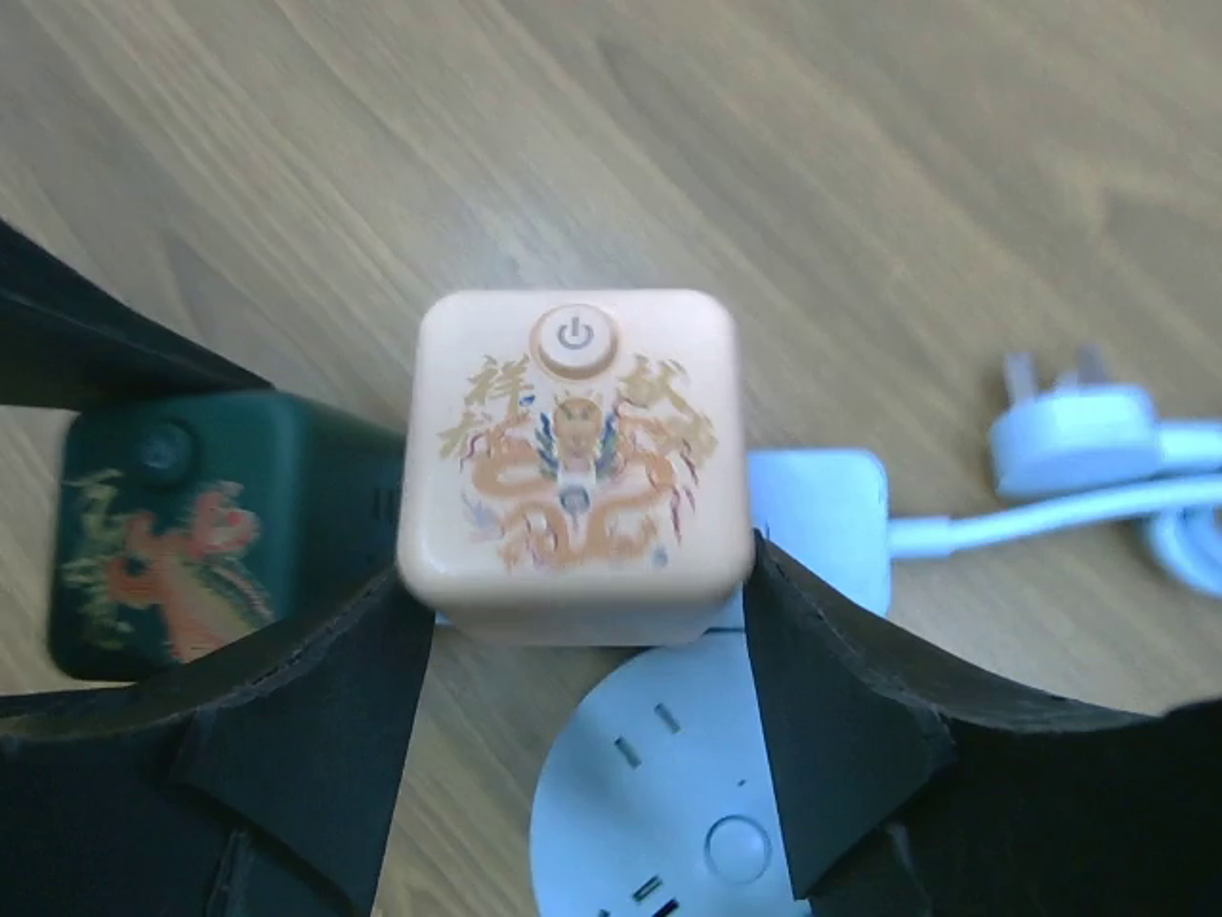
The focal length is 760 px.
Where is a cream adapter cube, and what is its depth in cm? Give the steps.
Position in the image: (575, 514)
Endpoints: (405, 468), (745, 468)
Span in pixels = 745 - 405 = 340 px
True span ≈ 5.6 cm
Depth = focal length · true span / span in pixels = 760 · 5.6 / 340 = 12.5 cm
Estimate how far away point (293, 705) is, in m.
0.085
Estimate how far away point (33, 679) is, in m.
0.239
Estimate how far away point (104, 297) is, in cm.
13.8
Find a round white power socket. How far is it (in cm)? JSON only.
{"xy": [655, 822], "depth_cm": 18.2}
